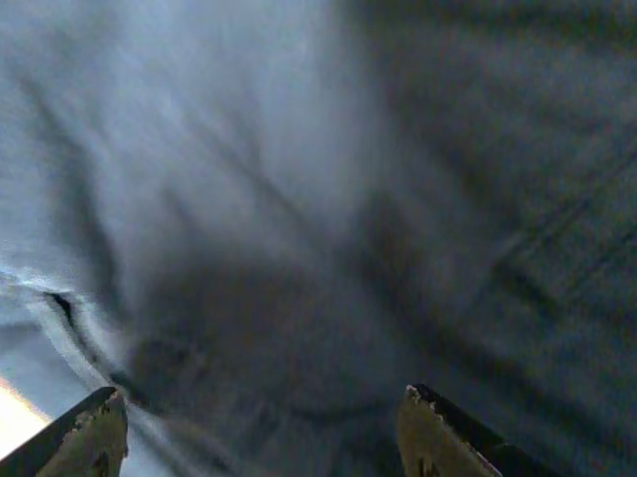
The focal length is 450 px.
Operator: Relative to my gripper, is the cloth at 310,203 on the left or the right?
(A) left
(B) right
Robot: (B)
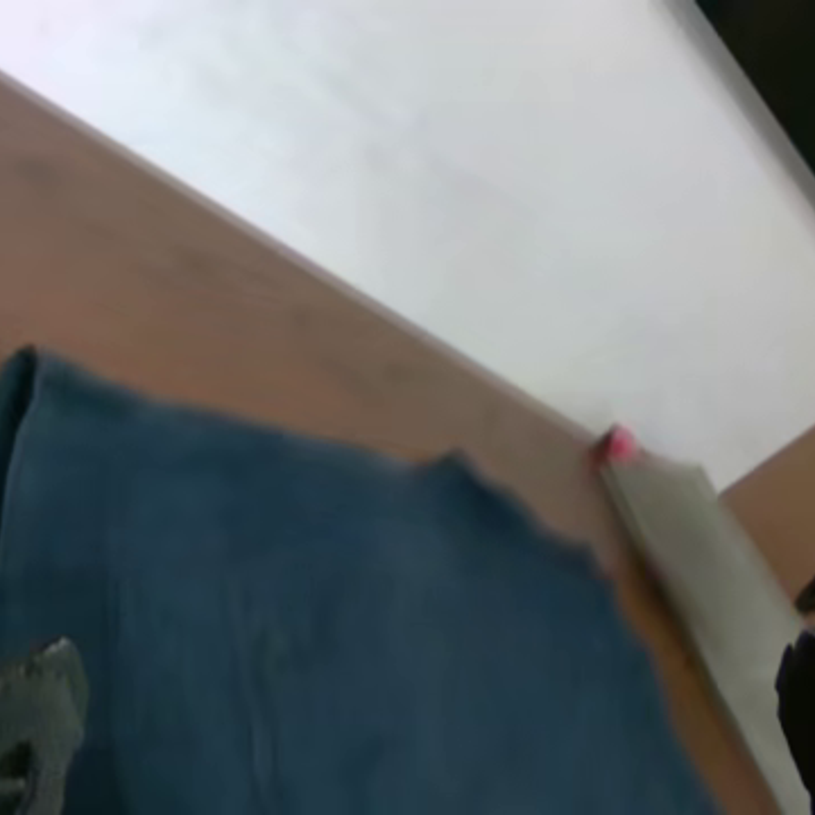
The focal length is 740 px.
Operator: Relative to my gripper, is the cloth at 361,653 on the left or the right?
(A) right
(B) left
Robot: (B)
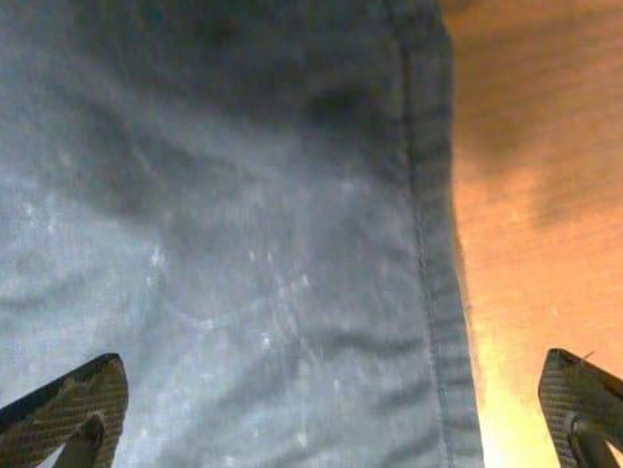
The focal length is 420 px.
Operator: Relative to my gripper, is the cloth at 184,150 on the left or the right?
(A) right
(B) left
Robot: (B)
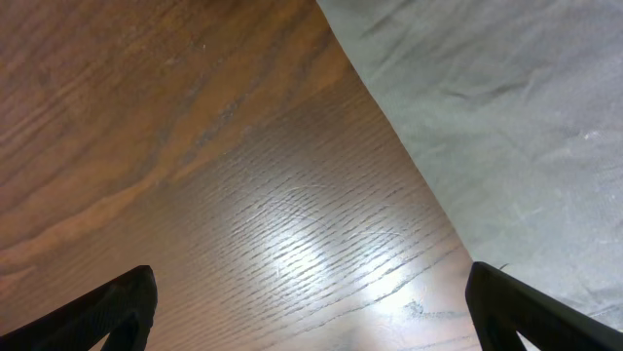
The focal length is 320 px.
Operator: Relative to my gripper, is the cloth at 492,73 on the left or the right?
(A) right
(B) left
Robot: (A)
